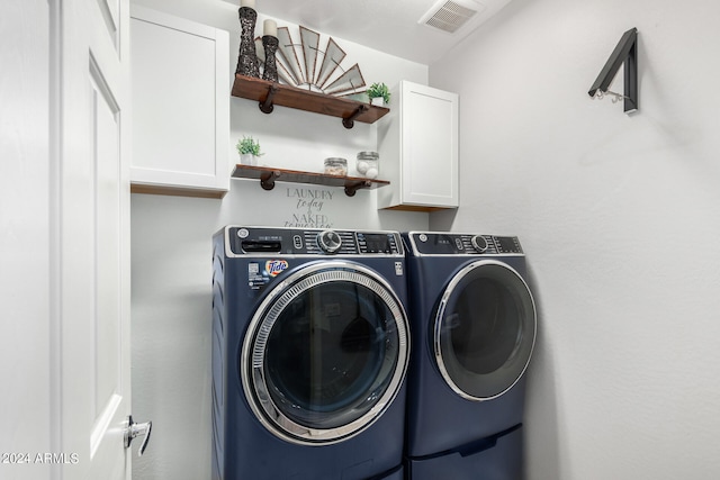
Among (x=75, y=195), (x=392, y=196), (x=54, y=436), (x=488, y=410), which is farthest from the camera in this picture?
(x=392, y=196)

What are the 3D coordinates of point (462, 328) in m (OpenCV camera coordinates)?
(0.43, 0.37, 1.45)

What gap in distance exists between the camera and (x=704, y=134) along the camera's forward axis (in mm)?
1164

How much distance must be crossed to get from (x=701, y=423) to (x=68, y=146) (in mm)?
1870

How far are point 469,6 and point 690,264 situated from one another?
5.21 feet

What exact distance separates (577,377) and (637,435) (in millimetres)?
268

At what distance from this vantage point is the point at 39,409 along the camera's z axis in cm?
40

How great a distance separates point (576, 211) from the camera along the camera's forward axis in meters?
1.54

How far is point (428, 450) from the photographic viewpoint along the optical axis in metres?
1.38

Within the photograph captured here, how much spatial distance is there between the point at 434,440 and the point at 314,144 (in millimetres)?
1654

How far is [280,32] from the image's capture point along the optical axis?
1922 millimetres

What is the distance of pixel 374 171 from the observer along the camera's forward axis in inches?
79.7

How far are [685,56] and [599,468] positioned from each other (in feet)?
5.33

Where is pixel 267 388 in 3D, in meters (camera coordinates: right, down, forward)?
(-0.30, 0.47, 1.09)

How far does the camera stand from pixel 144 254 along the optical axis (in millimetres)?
1611

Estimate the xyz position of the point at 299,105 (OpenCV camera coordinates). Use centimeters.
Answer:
(-34, -77, 196)

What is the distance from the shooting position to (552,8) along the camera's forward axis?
166 centimetres

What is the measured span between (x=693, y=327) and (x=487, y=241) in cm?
77

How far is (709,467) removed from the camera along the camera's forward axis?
114 cm

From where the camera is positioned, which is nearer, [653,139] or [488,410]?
[653,139]

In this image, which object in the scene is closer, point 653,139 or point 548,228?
point 653,139

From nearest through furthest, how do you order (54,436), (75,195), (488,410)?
(54,436) < (75,195) < (488,410)

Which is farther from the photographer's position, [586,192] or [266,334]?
[586,192]
